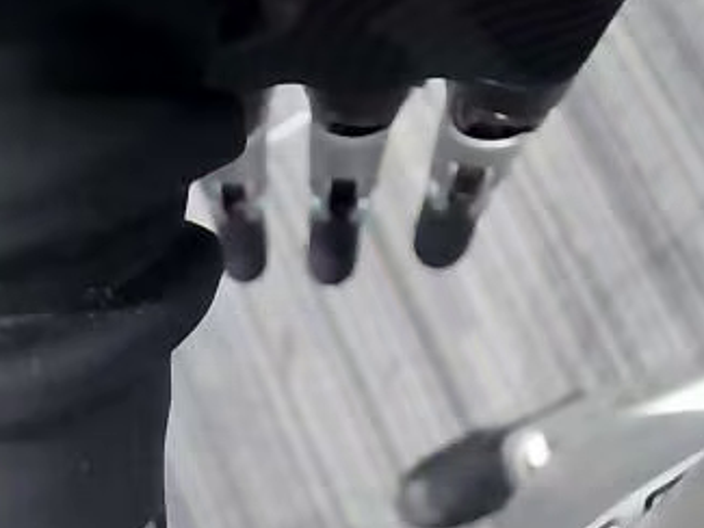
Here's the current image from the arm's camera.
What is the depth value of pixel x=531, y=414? 56.1 centimeters
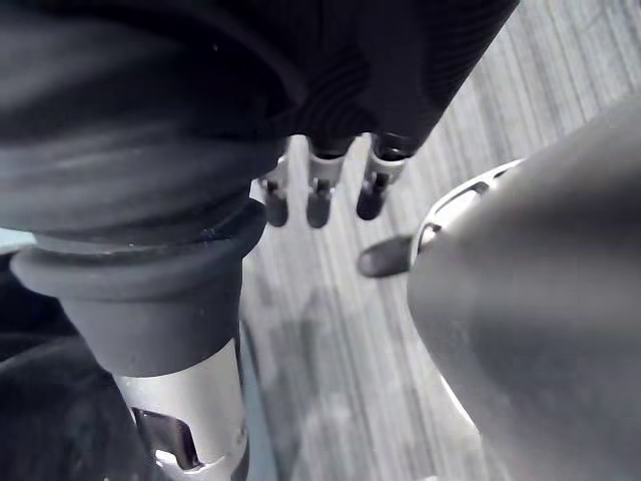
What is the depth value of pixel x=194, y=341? 7.1 centimeters
